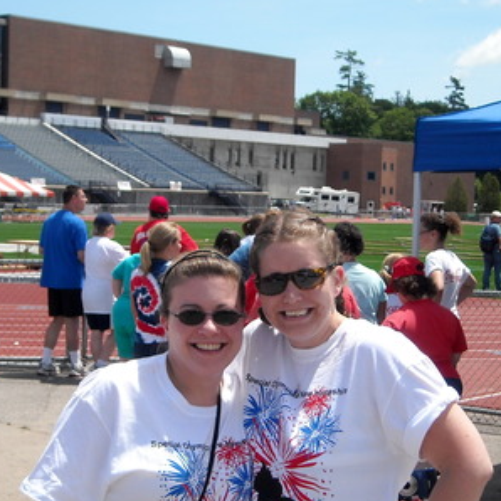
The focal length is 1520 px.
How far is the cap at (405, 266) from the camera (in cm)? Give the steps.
Edge pixels: (391, 270), (424, 265)
Real size ≈ 18.8 cm
Size in the image = √((424 − 391)² + (270 − 265)²) = 33 px
Distance = focal length × real size ÷ size in the image = 1520 × 18.8 ÷ 33 = 865.9 cm
